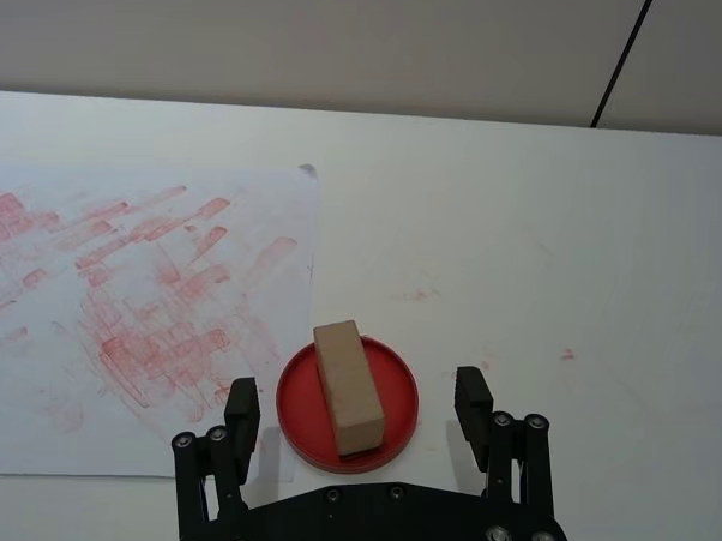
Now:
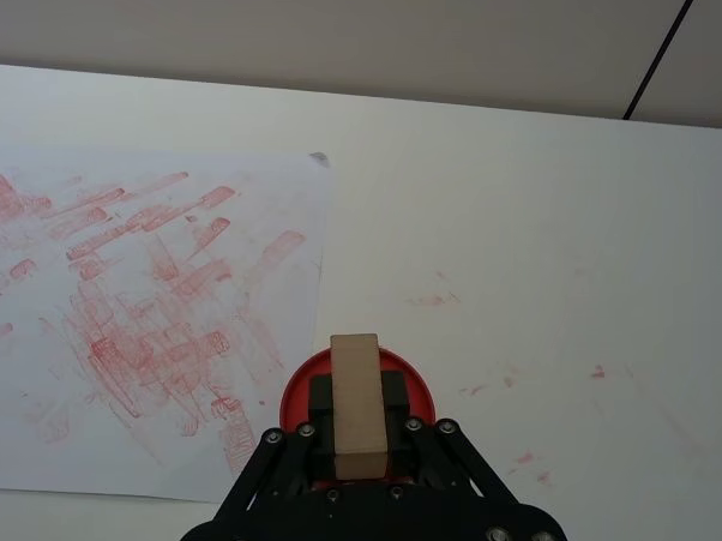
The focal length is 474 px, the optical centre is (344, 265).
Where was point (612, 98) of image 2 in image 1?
[580, 109]
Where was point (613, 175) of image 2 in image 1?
[581, 178]
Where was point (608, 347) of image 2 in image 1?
[577, 332]
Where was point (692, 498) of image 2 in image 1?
[652, 461]
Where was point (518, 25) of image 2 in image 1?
[488, 44]
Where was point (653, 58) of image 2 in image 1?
[612, 70]
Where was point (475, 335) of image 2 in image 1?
[455, 325]
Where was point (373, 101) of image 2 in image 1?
[357, 116]
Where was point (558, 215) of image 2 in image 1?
[530, 215]
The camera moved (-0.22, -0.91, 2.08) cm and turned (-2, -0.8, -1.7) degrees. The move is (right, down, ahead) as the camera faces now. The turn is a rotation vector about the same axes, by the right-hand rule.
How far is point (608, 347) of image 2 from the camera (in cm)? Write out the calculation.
In image 1: (577, 332)
Lens distortion: small
Without the rotation = (577, 332) rotated by (2, 0.8, 1.7) degrees = (582, 323)
Disparity in x = 582 - 608 = -26 px
Pixels from centre = 582 - 344 = 238 px
Depth = (focal length * move right - pixels from centre * move ahead) / disparity = (474 * (-0.22) - 238 * 2.08) / (-26) = (-104.28 - 495.04) / (-26) = -599.32 / (-26) = 23.1 cm
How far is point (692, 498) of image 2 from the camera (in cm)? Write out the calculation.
In image 1: (652, 461)
Lens distortion: small
Without the rotation = (652, 461) rotated by (2, 0.8, 1.7) degrees = (651, 453)
Disparity in y = 453 - 498 = -45 px
Pixels from centre = 453 - 265 = 188 px
Depth = (focal length * move down - pixels from centre * move ahead) / disparity = (474 * (-0.91) - 188 * 2.08) / (-45) = (-431.34 - 391.04) / (-45) = -822.38 / (-45) = 18.3 cm
